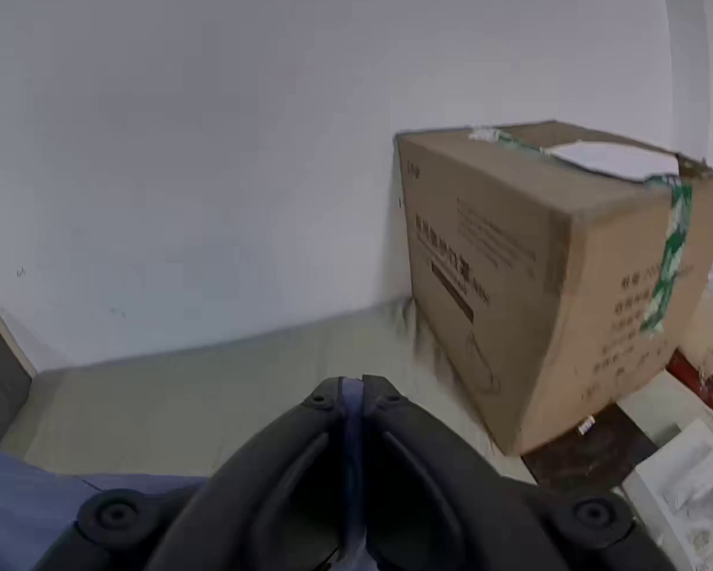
[request] Which has more distance from the camera: pixel x=377, y=316 or pixel x=318, y=66?
[reply] Pixel x=377, y=316
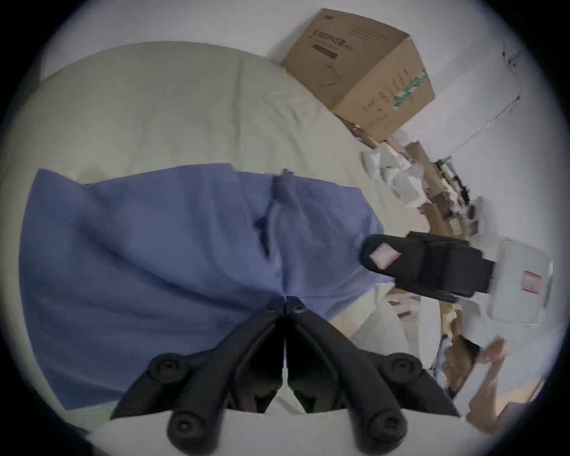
[request] Which has more distance from the camera: pixel x=185, y=298 or pixel x=217, y=88?
[reply] Pixel x=217, y=88
